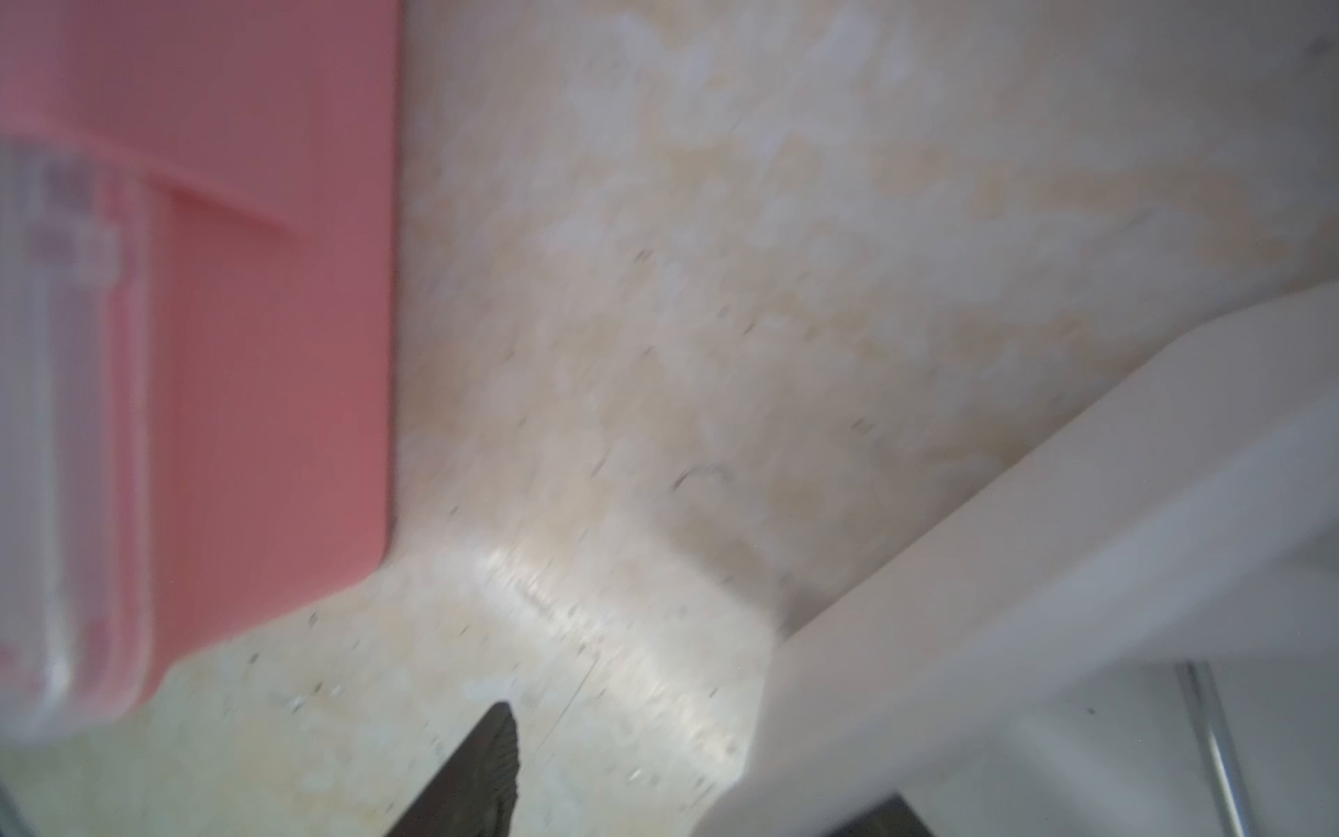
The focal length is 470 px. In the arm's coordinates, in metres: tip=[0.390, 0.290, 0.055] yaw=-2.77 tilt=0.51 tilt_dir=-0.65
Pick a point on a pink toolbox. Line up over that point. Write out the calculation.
Pink toolbox: pixel (197, 126)
Going straight down, the gripper lands at: (703, 615)
Error right in the picture ~ -0.097 m
Error up in the picture ~ 0.109 m
Picture right, in the arm's axes = (cos(yaw), sin(yaw)) = (cos(-2.77), sin(-2.77)) = (-0.932, -0.363)
Picture up, in the arm's axes = (-sin(yaw), cos(yaw)) = (0.363, -0.932)
Move = error right * picture right + error up * picture up = -0.097 * (-0.932, -0.363) + 0.109 * (0.363, -0.932) = (0.130, -0.066) m
New position = tip + move = (0.390, 0.290) + (0.130, -0.066) = (0.520, 0.224) m
Distance to move = sqrt(0.130**2 + (-0.066)**2) = 0.146 m
Lined up already (within 0.02 m)? 0.146 >= 0.02, so no
